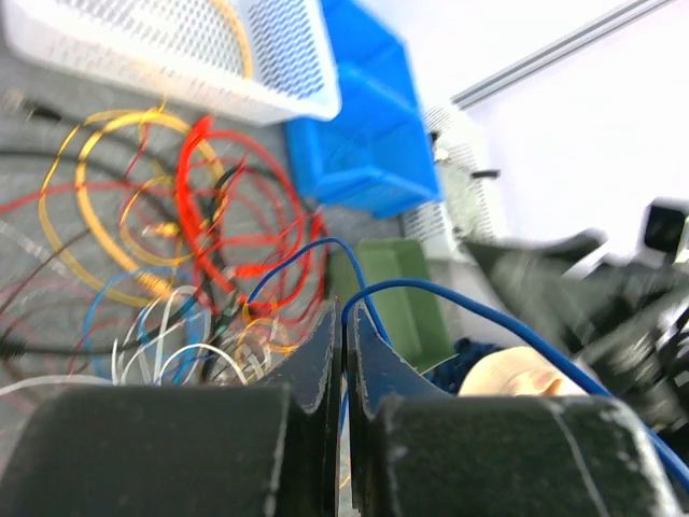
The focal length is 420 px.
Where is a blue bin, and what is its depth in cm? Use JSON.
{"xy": [334, 162], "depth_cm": 66.5}
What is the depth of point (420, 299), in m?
0.700
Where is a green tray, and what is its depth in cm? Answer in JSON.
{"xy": [407, 309], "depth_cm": 70.9}
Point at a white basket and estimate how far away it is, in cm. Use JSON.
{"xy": [89, 45], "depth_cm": 32.4}
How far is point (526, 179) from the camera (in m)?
0.859
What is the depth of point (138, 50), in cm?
32.3
